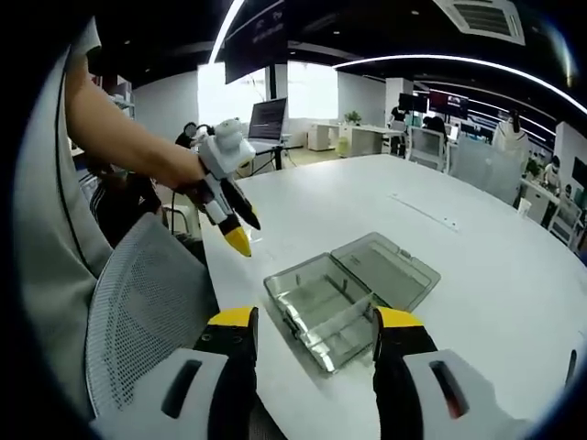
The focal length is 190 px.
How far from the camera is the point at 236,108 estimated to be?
3.440 metres

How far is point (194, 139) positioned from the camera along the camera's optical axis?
97.52 inches

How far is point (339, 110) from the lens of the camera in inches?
186.38

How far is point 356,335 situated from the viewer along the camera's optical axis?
230 mm

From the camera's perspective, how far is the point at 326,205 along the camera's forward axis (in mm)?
560

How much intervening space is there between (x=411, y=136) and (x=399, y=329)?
2417 millimetres

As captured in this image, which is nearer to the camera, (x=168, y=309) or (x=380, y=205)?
(x=168, y=309)

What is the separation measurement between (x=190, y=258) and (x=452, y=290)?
496mm

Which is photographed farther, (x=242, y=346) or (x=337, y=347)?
(x=337, y=347)

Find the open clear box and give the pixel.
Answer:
(344, 293)

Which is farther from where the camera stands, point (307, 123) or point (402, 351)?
point (307, 123)

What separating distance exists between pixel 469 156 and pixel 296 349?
48.85 inches

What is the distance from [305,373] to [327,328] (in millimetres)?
67

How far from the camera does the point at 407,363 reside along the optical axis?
5.1 centimetres

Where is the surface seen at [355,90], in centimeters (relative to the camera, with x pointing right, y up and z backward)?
(136.7, 393.0, -462.3)

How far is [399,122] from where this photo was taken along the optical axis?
368.6 centimetres

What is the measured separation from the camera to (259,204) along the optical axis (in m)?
0.574

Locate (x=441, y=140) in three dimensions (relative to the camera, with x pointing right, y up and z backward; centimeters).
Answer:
(143.9, 89.5, -159.9)
